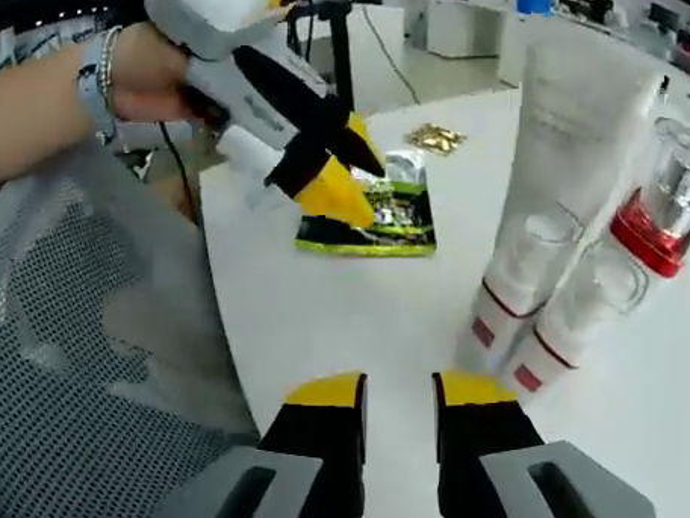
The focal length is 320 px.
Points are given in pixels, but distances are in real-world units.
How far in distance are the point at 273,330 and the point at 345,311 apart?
0.056 meters

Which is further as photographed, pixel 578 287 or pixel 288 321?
pixel 288 321

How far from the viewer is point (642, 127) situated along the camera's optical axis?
0.069 meters

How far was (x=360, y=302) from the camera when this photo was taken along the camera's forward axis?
0.234 meters

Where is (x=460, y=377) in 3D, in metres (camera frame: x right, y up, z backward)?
(0.038, -0.041, -0.098)

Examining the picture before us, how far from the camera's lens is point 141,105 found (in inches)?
5.41

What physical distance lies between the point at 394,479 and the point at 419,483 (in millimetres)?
15

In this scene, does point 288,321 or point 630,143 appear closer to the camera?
point 630,143

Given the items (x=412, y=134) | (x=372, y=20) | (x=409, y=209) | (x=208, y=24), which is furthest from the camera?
(x=372, y=20)

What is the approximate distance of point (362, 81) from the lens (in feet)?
6.003

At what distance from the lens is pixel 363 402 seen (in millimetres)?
93

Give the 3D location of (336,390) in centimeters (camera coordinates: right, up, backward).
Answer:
(-0.4, -4.2, -9.6)

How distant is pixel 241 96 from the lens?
0.452ft

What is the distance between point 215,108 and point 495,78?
10.634 ft

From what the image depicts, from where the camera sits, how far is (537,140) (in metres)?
0.110

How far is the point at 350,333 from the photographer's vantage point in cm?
21.8

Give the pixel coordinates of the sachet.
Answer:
[382,217]

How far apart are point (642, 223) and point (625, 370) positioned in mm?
152
